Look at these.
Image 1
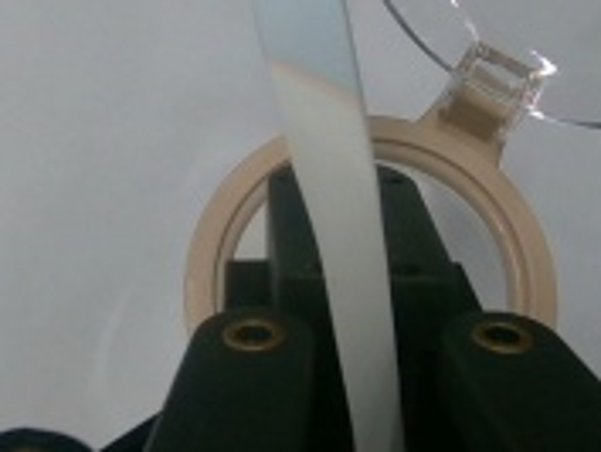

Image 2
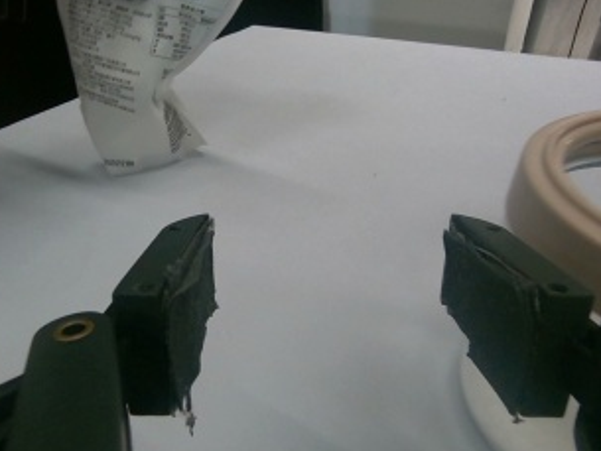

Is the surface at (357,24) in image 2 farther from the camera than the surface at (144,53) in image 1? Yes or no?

Yes

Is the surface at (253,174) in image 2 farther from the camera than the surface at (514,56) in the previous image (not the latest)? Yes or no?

Yes

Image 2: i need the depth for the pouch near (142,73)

24.5 cm

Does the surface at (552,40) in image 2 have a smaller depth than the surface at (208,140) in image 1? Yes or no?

No

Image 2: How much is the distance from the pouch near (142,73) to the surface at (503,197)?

22.1 cm

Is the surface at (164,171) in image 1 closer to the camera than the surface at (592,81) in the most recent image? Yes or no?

Yes

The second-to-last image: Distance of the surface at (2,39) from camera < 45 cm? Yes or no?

Yes

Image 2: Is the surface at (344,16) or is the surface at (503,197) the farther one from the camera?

The surface at (344,16)

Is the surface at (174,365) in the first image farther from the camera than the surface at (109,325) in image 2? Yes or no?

Yes

